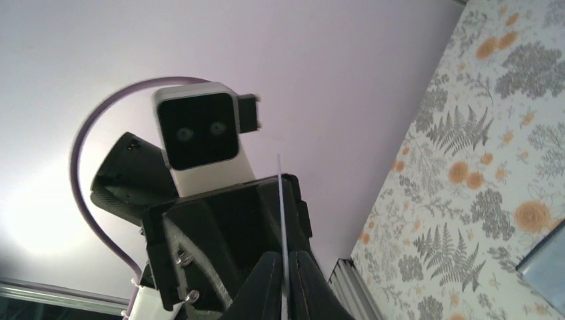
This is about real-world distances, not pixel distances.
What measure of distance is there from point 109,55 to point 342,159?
0.577 meters

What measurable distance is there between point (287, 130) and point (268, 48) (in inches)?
7.50

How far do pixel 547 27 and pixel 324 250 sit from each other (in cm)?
66.0

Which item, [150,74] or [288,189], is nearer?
[288,189]

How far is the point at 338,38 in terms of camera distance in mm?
645

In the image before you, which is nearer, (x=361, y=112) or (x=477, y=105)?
(x=477, y=105)

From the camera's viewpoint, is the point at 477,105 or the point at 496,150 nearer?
the point at 496,150

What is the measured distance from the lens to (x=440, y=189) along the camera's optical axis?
0.538m

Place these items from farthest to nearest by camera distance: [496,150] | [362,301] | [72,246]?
[72,246], [362,301], [496,150]

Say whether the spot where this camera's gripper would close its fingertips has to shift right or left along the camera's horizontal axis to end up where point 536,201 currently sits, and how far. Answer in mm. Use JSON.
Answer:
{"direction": "right", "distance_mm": 329}

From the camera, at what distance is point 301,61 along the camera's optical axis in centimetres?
64.9

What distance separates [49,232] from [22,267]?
12.7 centimetres

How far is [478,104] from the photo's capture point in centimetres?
50.6

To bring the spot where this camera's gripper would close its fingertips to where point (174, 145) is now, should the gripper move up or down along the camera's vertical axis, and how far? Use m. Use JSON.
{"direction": "up", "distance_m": 0.043}

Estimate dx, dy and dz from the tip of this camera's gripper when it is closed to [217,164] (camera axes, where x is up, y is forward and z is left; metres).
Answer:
(0.033, 0.077, 0.042)

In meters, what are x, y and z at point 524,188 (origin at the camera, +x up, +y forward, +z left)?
(-0.035, 0.389, -0.331)

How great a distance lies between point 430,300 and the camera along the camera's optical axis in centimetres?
48.4

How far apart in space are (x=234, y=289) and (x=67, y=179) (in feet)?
2.418

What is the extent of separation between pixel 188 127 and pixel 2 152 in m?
0.733

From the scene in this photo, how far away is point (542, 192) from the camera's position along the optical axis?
0.367m

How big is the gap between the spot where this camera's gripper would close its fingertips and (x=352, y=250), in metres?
0.793

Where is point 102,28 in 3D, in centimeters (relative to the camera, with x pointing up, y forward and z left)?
(27.2, 57.5, 36.7)

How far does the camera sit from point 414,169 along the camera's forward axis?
625 mm

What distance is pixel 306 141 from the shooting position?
27.95 inches

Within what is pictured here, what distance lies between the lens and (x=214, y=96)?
0.155 m

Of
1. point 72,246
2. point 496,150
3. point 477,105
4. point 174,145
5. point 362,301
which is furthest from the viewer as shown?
point 72,246

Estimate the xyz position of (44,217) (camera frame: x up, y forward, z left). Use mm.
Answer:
(-132, 681, 576)
